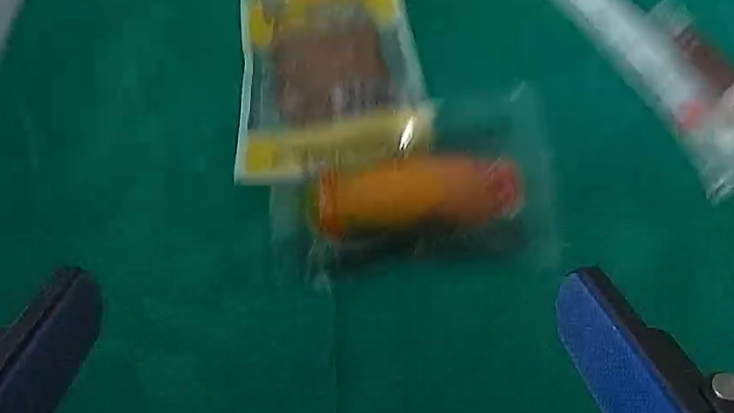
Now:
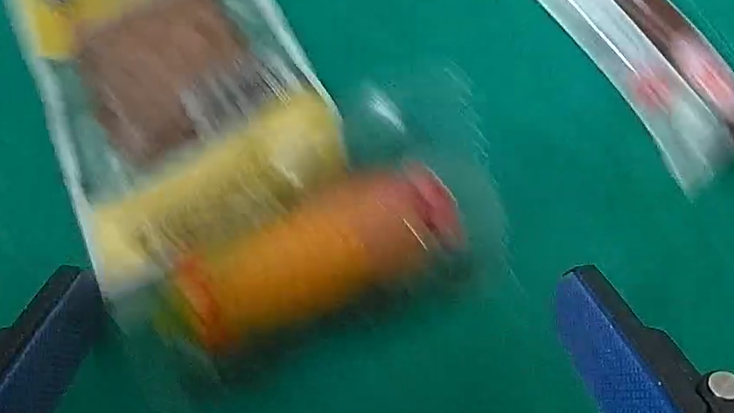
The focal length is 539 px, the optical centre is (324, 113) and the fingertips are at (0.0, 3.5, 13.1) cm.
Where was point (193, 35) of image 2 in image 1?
[352, 55]
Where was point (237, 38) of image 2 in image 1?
[381, 63]
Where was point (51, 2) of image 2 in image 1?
[262, 10]
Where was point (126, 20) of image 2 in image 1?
[311, 35]
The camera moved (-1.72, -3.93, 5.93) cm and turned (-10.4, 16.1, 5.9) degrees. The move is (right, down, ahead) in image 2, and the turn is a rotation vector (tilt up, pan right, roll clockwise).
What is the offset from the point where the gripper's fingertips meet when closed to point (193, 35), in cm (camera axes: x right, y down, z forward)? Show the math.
Match in image 1: (352, 55)
Lens distortion: small
With the camera's turn undone = (352, 55) rotated by (10.4, -16.1, -5.9) degrees = (184, -45)
Disparity in y = -45 - 35 = -80 px
Pixels from centre = -45 - 113 = -158 px
Depth = (focal length * move down - pixels from centre * move ahead) / disparity = (539 * (-3.93) - (-158) * 5.93) / (-80) = (-2118.27 - (-936.94)) / (-80) = -1181.33 / (-80) = 14.8 cm
Right of the camera = (x - centre x) * depth / focal length = (193 - 324) * 14.8 / 539 = -3.6 cm
Down from the camera = (y - centre y) * depth / focal length = (35 - 113) * 14.8 / 539 = -2.1 cm
Offset = (right, down, depth) - fingertips = (-3.6, -2.1, 14.8) - (0.0, 3.5, 13.1) = (-3.6, -5.6, 1.7) cm
Between the fingers? no
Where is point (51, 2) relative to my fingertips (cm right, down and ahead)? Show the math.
Match in image 1: (262, 10)
Lens distortion: too large to triangulate
Depth ~ 14.1 cm
Right of the camera ~ -8.0 cm
Down from the camera ~ -3.3 cm
Offset = (right, down, depth) - fingertips = (-8.0, -3.3, 14.1) - (0.0, 3.5, 13.1) = (-8.0, -6.8, 1.0) cm
Between the fingers? no
